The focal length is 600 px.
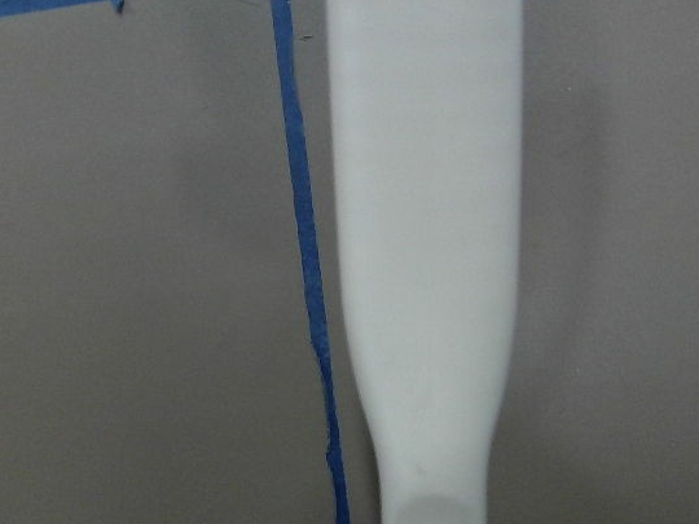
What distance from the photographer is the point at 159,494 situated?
0.34 metres

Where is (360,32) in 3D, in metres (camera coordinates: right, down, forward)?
(0.002, -0.047, 0.122)

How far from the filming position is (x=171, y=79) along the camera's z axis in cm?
31.5

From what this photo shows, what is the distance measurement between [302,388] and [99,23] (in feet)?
0.72

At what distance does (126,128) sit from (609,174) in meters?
0.25

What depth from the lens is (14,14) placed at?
1.054 ft

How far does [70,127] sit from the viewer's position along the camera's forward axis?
0.33 meters

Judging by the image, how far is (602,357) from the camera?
305mm

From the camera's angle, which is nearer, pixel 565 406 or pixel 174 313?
pixel 565 406

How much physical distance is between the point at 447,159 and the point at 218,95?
0.22 m

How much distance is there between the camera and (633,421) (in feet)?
1.01

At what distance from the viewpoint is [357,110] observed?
124 mm

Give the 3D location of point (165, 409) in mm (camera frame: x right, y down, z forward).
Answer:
(-103, 82, 339)

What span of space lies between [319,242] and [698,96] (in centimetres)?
20.1

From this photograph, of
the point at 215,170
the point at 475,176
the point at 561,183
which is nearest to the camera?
the point at 475,176

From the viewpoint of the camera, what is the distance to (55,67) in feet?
1.06

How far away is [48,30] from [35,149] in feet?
0.20

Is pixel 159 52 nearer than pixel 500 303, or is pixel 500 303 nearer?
pixel 500 303

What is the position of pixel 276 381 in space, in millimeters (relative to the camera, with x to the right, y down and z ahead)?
(-40, 65, 329)

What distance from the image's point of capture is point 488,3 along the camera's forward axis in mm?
118

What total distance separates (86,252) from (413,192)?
264mm

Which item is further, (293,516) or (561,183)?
(293,516)

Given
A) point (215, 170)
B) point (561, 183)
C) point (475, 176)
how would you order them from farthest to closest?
point (215, 170)
point (561, 183)
point (475, 176)
